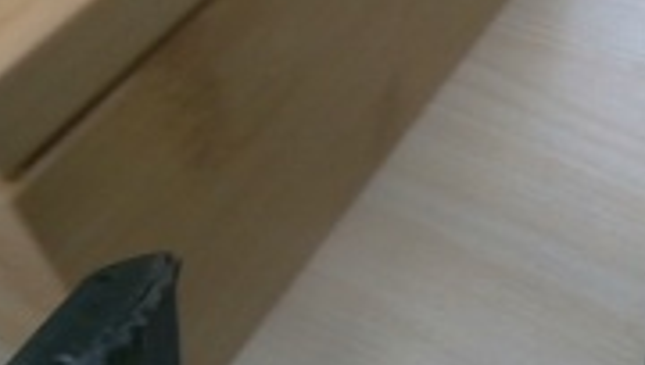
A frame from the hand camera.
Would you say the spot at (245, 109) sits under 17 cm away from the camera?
yes
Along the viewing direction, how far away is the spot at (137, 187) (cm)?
10.3
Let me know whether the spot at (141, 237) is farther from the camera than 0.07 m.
yes
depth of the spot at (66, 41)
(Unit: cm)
9.1
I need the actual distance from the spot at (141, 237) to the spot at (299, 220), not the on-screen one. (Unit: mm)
55
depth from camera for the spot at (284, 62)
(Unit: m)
0.134
